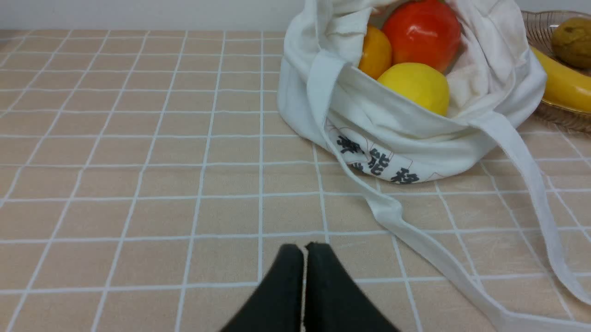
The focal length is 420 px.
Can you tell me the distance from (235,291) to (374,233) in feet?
0.343

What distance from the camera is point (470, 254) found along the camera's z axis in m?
0.286

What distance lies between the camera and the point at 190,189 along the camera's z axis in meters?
0.320

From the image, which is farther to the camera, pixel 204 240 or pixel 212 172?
pixel 212 172

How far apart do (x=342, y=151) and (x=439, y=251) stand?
4.03 inches

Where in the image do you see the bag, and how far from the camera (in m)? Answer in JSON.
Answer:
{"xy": [406, 133], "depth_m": 0.299}

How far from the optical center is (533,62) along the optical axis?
1.131 feet

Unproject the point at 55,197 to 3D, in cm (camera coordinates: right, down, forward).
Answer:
(-17.7, 1.9, 30.7)

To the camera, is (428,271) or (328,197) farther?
(328,197)

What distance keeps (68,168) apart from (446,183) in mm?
301

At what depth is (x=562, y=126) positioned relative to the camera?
1.318 feet

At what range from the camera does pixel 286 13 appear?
1.752 ft

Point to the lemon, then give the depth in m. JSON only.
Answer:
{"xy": [415, 85], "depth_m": 0.329}

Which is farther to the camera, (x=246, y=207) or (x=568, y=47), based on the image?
(x=568, y=47)

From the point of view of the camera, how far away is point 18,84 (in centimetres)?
41.7

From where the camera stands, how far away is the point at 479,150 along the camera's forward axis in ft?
1.002

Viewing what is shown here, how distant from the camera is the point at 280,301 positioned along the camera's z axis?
0.084 metres

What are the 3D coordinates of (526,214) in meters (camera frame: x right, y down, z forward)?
(0.174, 0.033, 0.317)

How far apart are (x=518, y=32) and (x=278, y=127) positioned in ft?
0.723
